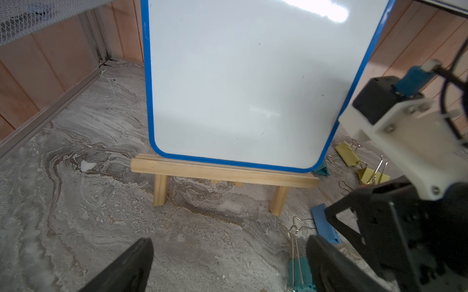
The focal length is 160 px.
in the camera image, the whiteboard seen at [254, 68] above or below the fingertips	Above.
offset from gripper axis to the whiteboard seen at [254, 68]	Right by 2.3 centimeters and up by 8.2 centimeters.
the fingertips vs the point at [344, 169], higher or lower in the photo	Lower.
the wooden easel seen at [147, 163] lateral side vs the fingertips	Left.
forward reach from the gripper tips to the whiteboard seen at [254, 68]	11.0 centimeters.
